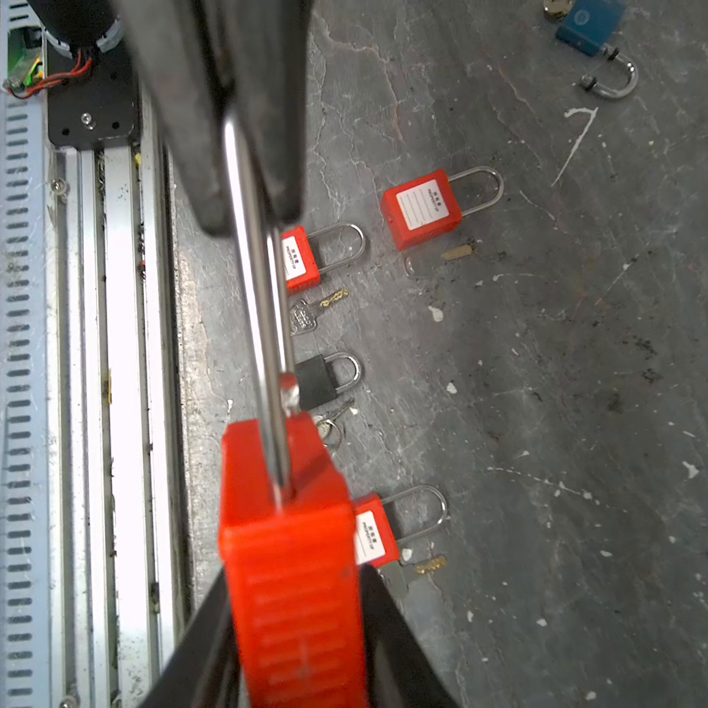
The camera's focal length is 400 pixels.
To place the red padlock at pixel (x=290, y=552) at the brass-tipped key at pixel (x=426, y=564), which direction across the image would it travel, left or right?
[A] right
[B] left
[A] right
Must the silver key at pixel (x=312, y=313) travel right to line up horizontally with the gripper, which stays where it is?
[A] No
[B] Yes
[A] No
Which way does the brass-tipped key at pixel (x=426, y=564) need to move relative to the camera to reach the red padlock at pixel (x=290, y=552), farther or closer?
[A] closer
[B] farther
[A] closer
Down or up in the picture: which way must the silver key at pixel (x=312, y=313) go to end up at the red padlock at pixel (x=290, y=552)?
[A] down
[B] up
[A] down
With the camera as the reference point, is the silver key at pixel (x=312, y=313) farther or closer than the red padlock at pixel (x=290, y=552)?
[A] closer
[B] farther
[B] farther
Does the silver key at pixel (x=312, y=313) need to move down or up in the image so that it reaches the brass-tipped key at pixel (x=426, y=564)?
[A] up
[B] down
[B] down
